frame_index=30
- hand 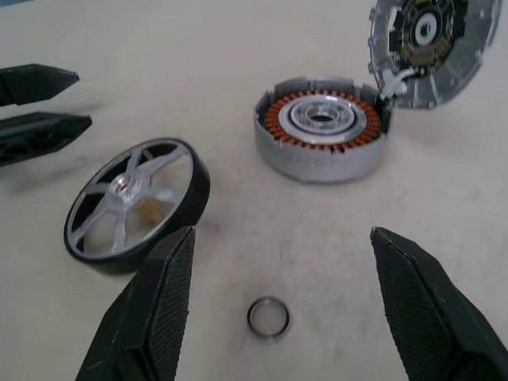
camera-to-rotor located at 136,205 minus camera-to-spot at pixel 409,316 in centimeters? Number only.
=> 8.3
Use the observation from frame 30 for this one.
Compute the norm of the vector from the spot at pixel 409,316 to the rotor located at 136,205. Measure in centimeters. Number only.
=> 13.1
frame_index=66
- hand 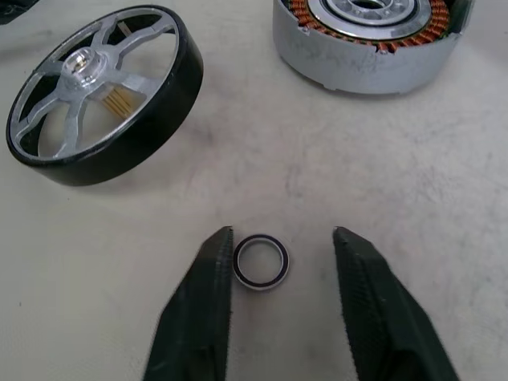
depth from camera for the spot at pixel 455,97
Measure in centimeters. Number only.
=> 15.1
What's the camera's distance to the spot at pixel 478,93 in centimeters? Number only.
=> 15.3
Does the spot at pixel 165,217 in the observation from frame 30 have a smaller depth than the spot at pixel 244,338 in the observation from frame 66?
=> No.
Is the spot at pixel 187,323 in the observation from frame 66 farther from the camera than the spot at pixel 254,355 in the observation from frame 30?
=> No.
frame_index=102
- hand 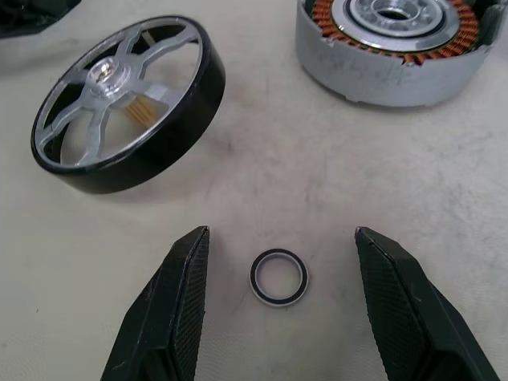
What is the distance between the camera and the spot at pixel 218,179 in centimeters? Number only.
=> 13.2
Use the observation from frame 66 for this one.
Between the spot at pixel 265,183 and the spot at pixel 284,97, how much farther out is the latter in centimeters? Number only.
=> 2.3
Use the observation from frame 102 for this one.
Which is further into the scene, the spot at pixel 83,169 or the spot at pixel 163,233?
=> spot at pixel 163,233
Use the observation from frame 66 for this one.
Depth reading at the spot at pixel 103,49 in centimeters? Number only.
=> 12.3
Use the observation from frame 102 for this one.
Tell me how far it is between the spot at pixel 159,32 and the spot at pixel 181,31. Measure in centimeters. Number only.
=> 1.5
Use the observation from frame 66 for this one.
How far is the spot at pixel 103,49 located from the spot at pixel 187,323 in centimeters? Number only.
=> 11.2
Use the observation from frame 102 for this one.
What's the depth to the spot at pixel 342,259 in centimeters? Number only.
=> 11.2
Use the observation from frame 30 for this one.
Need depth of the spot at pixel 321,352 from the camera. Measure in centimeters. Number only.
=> 13.5
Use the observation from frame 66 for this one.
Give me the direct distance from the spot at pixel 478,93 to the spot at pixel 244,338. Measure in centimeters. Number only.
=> 15.5
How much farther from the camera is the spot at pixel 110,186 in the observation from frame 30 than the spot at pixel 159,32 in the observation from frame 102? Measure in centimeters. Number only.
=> 3.1
